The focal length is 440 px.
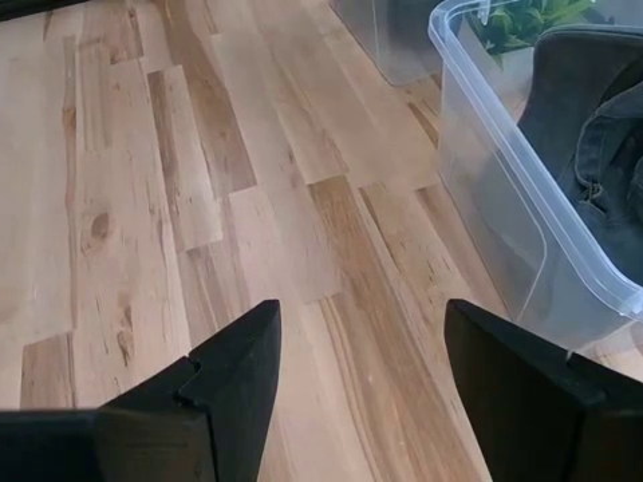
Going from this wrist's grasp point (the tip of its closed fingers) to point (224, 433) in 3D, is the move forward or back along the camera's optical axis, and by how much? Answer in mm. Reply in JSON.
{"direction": "back", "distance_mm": 45}

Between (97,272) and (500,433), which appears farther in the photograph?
(97,272)

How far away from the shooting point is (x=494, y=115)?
242 mm

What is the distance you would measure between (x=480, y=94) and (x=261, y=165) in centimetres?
24.1

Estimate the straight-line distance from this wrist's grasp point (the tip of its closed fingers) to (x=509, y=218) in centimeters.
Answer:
21.7

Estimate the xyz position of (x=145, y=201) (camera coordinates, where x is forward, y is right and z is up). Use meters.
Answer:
(0.424, -0.172, 0.039)

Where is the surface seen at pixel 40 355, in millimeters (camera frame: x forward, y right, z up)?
(346, -224, -91)

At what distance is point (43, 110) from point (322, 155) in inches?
13.72

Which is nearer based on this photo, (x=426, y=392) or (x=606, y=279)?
(x=606, y=279)

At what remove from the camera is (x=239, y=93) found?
19.78 inches

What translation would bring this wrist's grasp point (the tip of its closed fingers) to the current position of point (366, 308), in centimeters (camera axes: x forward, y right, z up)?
(23.4, 2.3, -3.5)

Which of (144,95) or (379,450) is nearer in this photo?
(379,450)

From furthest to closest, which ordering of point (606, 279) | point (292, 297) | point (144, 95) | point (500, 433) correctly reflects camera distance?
point (144, 95) → point (292, 297) → point (606, 279) → point (500, 433)

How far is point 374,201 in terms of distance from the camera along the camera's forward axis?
0.400 metres

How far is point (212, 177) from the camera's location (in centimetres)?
43.4

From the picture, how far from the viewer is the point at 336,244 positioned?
1.239 ft

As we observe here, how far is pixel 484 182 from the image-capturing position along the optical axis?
0.317 meters

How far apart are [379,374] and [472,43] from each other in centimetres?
25.3

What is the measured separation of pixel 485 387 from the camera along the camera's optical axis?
0.084 m

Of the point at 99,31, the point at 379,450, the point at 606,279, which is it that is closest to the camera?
the point at 606,279

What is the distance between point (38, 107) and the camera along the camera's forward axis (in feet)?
1.709

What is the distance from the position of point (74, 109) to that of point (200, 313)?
0.331 metres

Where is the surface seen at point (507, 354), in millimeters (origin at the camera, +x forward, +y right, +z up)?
(76, 33, -20)

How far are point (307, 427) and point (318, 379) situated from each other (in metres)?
0.034

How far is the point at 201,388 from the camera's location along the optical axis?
0.204ft

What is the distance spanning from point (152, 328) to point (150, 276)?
50 mm

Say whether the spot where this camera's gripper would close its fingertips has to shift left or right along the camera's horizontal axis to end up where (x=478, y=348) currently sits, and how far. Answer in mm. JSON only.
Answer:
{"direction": "right", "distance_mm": 19}
